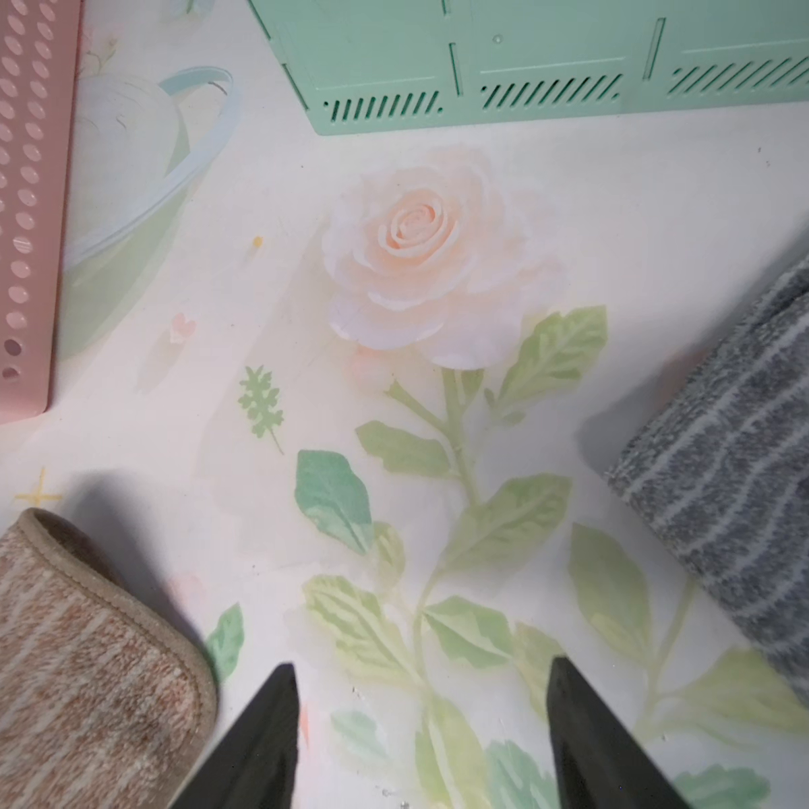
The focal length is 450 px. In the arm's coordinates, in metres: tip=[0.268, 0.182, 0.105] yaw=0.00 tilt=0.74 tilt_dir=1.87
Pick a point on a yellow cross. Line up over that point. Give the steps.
Yellow cross: pixel (38, 493)
Where the gripper would land: (472, 606)
Gap right in the picture ≈ -0.238 m
Gap up in the picture ≈ 0.046 m
Picture right, in the arm's axes = (cos(yaw), sin(yaw)) = (cos(0.00), sin(0.00)) = (1.000, 0.000)
Picture up, in the arm's axes = (-sin(yaw), cos(yaw)) = (0.000, 1.000)
Move = gap right * picture right + gap up * picture up = -0.238 * (1.000, 0.000) + 0.046 * (0.000, 1.000) = (-0.238, 0.046) m
Target = tip + move = (0.268, 0.182) + (-0.238, 0.046) = (0.030, 0.228) m
Length of the move = sqrt((-0.238)^2 + 0.046^2) = 0.242 m
Lined up to begin with (within 0.02 m)? 0.242 >= 0.02, so no
